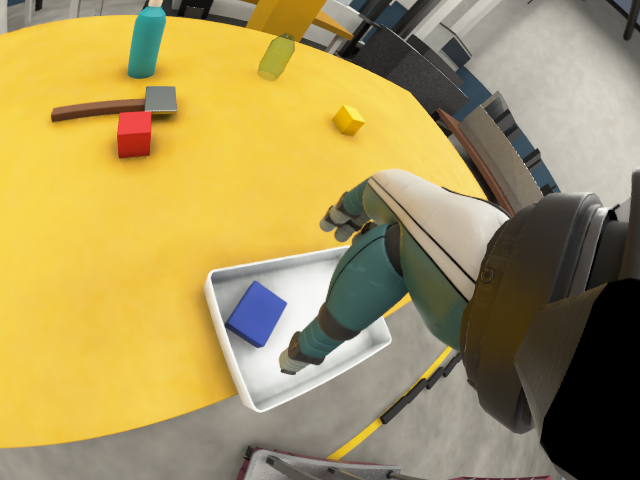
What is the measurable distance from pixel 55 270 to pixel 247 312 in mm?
250

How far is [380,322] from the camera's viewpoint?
13.94 inches

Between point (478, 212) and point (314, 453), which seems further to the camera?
point (314, 453)

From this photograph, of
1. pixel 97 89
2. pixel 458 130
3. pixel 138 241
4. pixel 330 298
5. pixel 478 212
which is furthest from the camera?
pixel 458 130

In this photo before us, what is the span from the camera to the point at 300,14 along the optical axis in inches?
42.99

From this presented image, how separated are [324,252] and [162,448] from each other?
99.9 centimetres

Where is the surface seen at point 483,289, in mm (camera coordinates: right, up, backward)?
(36, -11, -47)

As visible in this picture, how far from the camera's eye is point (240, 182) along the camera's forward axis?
386 millimetres

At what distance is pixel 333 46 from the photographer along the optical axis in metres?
1.848

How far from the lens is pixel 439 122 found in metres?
4.229

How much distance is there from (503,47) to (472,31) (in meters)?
1.116

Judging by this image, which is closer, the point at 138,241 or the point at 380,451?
the point at 138,241

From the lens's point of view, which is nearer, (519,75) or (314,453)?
(314,453)

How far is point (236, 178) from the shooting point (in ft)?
1.264

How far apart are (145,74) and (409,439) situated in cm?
194.1

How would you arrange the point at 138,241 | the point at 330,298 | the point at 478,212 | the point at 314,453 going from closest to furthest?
the point at 478,212, the point at 330,298, the point at 138,241, the point at 314,453

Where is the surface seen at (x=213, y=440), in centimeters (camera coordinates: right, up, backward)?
(-41.6, -78.3, -71.3)

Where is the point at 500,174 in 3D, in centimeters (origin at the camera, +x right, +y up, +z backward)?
(263.3, 95.5, -297.1)

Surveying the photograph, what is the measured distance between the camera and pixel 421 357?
1.476 m

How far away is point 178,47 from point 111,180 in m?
0.490

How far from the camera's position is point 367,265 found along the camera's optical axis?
9.0 cm

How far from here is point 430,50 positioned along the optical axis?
8.657 ft

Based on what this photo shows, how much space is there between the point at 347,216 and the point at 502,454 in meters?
3.155
